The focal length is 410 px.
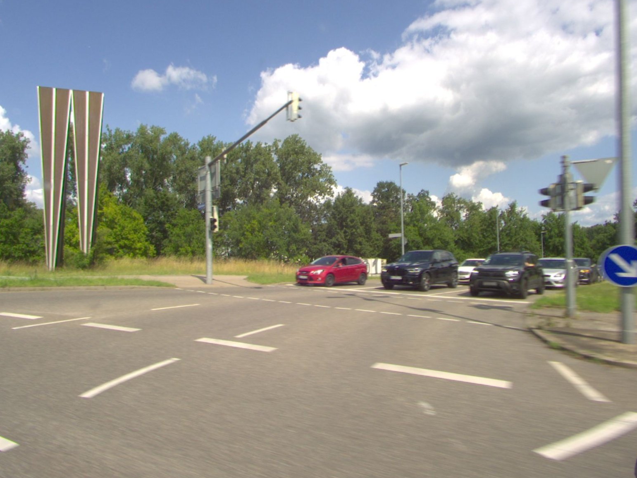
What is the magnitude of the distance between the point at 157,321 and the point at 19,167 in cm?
8446

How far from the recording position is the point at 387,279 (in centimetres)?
1774

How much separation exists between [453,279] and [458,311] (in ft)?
30.0

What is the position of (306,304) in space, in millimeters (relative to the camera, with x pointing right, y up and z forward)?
(-357, -1798, 11510)

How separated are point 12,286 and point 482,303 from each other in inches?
618

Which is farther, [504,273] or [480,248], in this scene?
[480,248]

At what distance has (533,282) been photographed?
15.0 metres

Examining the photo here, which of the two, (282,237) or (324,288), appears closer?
(324,288)

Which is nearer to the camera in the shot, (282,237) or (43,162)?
(43,162)

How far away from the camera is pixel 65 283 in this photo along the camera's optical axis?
46.7ft

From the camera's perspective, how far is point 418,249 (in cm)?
6784

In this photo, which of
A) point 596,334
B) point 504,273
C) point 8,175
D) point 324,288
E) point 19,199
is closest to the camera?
point 596,334

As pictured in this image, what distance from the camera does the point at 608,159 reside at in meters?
9.32

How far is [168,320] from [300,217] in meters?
69.8

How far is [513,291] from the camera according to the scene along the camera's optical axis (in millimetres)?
13993

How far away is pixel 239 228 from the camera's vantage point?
6338 cm

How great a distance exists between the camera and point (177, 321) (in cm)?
827

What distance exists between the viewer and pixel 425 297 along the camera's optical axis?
1461 centimetres

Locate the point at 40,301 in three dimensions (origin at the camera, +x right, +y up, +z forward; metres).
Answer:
(-7.71, -1.67, 10.85)

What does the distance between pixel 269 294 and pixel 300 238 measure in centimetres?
4993

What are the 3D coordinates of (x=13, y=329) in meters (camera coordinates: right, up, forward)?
(-5.65, -1.62, 7.21)

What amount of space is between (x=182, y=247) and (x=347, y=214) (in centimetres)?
2625

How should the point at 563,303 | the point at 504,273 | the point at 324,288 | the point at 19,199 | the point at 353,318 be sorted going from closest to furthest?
the point at 353,318 → the point at 563,303 → the point at 504,273 → the point at 324,288 → the point at 19,199
